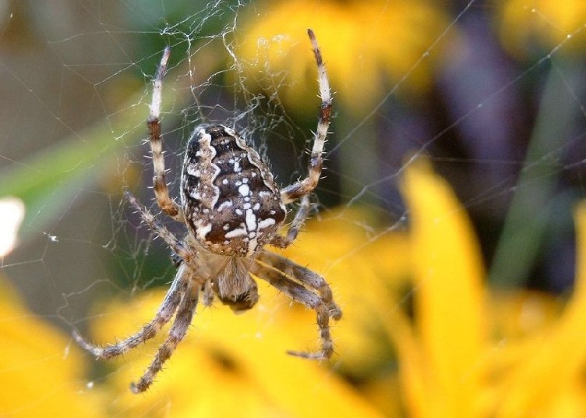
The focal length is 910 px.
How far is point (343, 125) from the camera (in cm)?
9.8
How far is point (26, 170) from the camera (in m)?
0.08
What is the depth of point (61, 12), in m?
0.10
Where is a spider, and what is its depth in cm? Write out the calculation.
Location: (229, 232)
Opposite edges: (142, 391), (310, 29)
Size in the image = √((310 − 142)² + (391 − 29)²) = 399 px
Real size ≈ 3.5 cm
Distance = focal length × real size / size in the image = 910 × 3.5 / 399 = 8.0 cm
